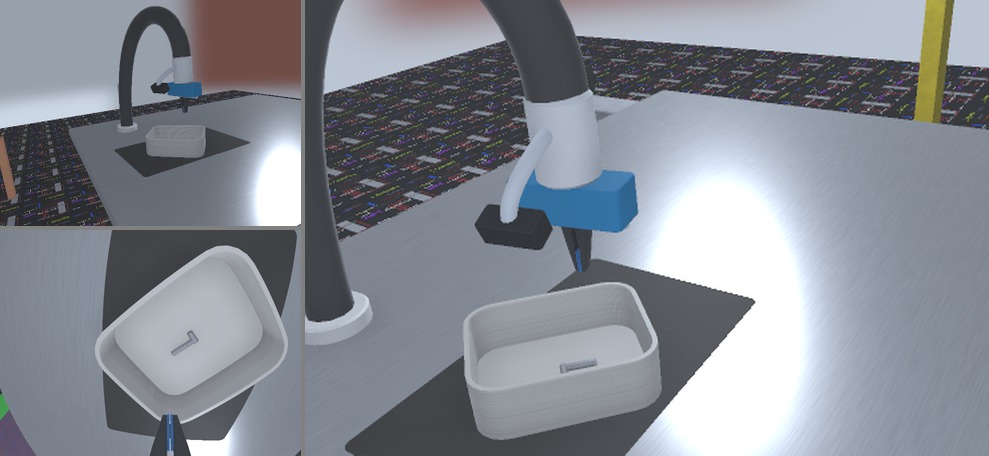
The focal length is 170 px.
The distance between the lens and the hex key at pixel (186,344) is 0.21 meters.
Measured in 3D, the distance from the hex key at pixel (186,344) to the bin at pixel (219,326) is 0.05 meters.
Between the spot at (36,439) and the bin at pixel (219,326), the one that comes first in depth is the bin at pixel (219,326).
